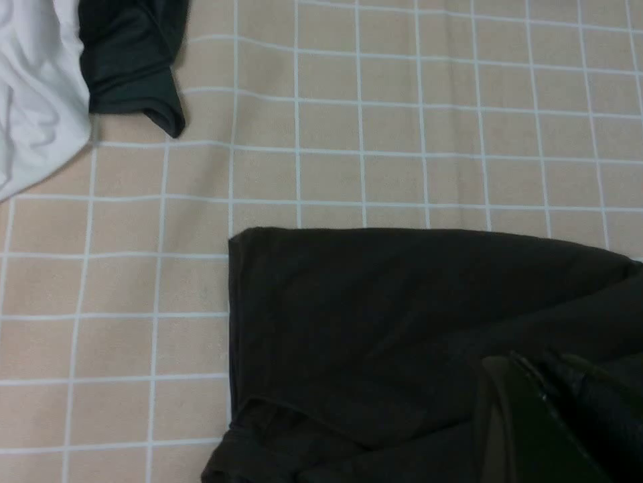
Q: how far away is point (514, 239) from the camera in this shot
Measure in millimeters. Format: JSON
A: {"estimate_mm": 450}
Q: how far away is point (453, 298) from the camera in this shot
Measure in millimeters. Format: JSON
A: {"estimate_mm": 428}
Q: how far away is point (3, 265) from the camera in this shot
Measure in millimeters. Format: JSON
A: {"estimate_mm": 373}
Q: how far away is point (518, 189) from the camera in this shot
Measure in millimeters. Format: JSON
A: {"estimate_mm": 468}
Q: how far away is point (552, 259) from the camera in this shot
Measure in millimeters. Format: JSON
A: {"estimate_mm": 449}
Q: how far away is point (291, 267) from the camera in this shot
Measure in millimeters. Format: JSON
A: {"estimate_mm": 407}
